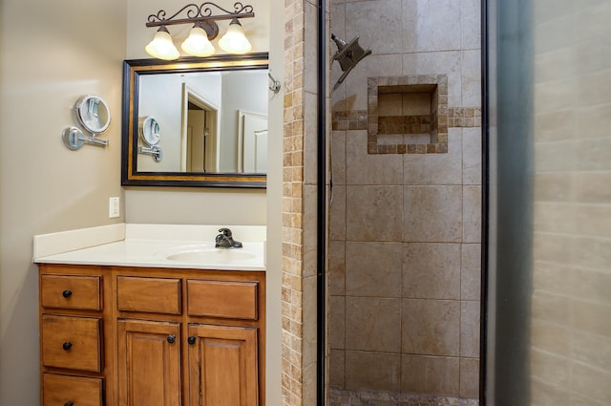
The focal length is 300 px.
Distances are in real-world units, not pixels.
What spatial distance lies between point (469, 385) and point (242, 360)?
1.39 m

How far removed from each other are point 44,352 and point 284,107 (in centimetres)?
162

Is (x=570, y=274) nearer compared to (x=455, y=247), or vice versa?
(x=570, y=274)

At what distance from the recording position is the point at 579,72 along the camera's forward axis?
586 millimetres

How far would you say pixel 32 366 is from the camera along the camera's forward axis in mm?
1429

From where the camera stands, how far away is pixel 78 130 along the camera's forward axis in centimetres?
162

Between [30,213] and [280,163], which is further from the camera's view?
[30,213]

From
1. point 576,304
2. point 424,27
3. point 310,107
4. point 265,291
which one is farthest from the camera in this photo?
point 424,27

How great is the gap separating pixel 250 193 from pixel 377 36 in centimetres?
122

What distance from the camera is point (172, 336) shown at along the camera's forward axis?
1354mm

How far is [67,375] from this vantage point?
144 centimetres

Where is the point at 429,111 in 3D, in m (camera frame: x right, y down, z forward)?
(0.77, -0.57, 1.89)

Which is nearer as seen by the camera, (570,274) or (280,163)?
(570,274)

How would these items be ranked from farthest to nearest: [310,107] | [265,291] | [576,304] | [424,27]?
1. [424,27]
2. [265,291]
3. [310,107]
4. [576,304]

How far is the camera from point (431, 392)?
1.81 meters

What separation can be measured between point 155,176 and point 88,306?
82cm

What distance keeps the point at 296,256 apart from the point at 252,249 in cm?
78

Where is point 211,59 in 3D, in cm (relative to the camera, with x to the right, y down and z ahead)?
(-57, -88, 185)

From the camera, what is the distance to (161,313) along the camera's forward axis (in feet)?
4.50

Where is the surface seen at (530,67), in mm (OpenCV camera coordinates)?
(499, -301, 671)

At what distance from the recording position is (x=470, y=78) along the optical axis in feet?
5.75

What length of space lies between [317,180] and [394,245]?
1010 mm

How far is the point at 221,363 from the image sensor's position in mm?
1328
